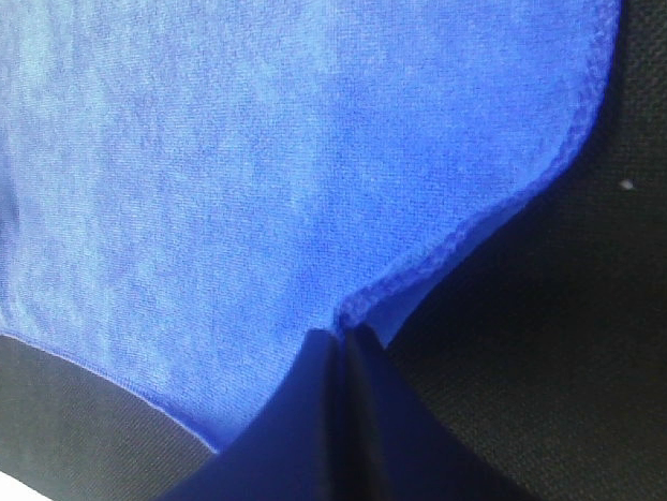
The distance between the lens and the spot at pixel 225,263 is 19.7 cm.
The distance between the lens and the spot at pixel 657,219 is 12.0 cm.
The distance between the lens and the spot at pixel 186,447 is 23.2 cm.
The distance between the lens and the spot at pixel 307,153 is 16.7 cm.
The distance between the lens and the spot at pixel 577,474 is 14.0 cm.
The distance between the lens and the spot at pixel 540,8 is 12.4 cm.
